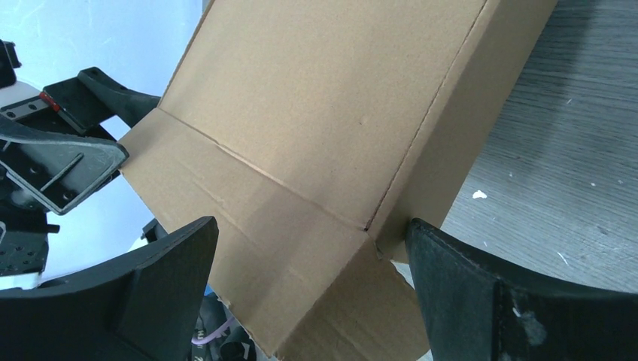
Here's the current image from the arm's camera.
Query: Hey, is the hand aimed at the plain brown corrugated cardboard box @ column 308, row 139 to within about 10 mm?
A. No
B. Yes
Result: A. No
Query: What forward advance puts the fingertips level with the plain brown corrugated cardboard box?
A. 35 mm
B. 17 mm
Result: A. 35 mm
